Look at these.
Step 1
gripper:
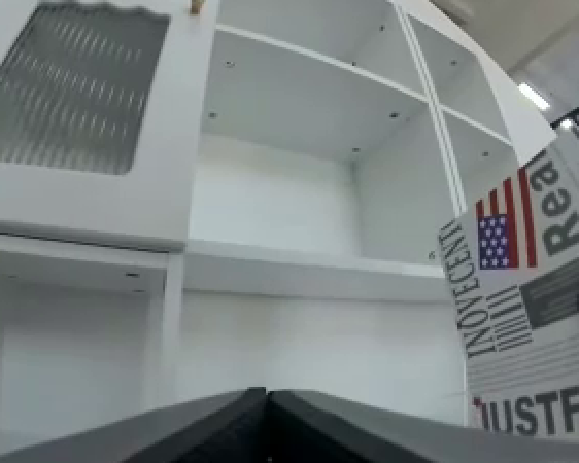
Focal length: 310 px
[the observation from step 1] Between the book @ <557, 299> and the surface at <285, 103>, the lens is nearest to the book @ <557, 299>.
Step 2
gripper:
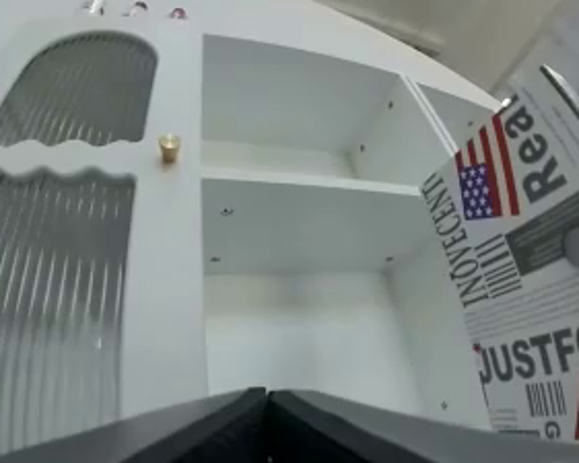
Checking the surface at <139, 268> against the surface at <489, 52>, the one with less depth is the surface at <139, 268>.
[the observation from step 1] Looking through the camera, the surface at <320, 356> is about 55 cm away.
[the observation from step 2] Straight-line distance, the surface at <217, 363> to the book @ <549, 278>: 42 cm.
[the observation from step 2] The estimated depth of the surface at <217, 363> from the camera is 43 cm.
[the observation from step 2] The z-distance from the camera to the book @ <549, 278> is 19 cm.
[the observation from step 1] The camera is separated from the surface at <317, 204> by 65 cm.
